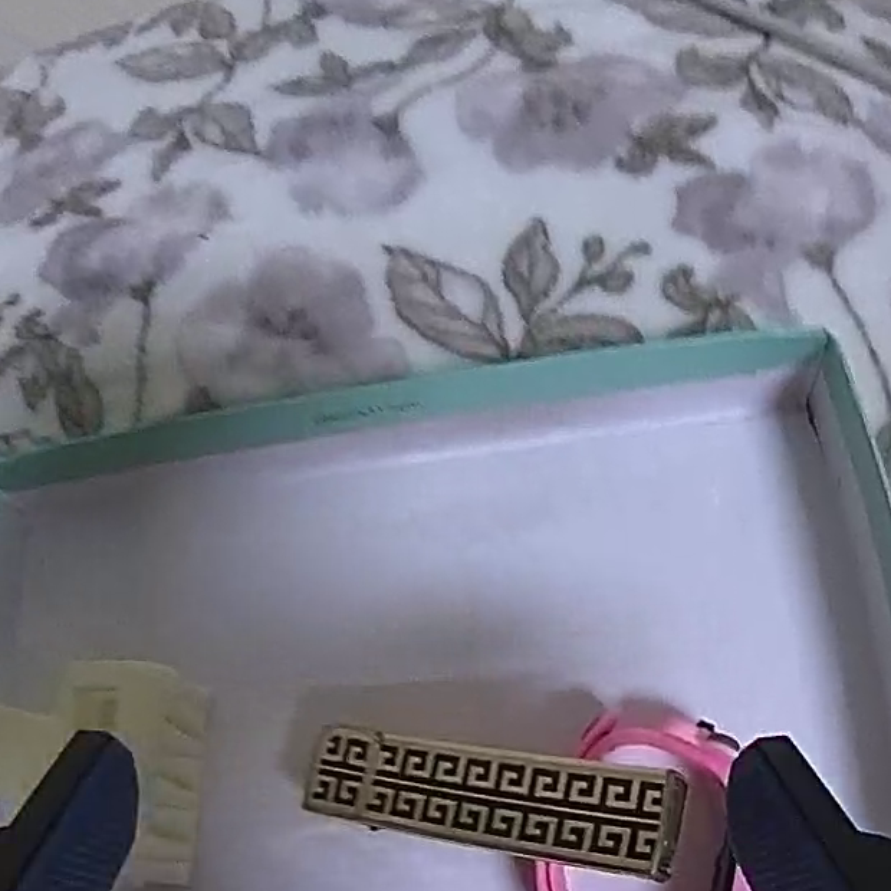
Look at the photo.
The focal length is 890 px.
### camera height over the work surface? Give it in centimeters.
20.3 centimetres

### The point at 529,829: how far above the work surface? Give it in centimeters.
3.1 centimetres

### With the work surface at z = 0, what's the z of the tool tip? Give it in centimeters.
7.2 centimetres

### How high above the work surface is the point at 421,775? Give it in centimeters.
2.4 centimetres

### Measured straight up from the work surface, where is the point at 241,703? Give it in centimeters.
0.0 centimetres

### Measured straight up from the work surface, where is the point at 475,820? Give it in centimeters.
2.8 centimetres

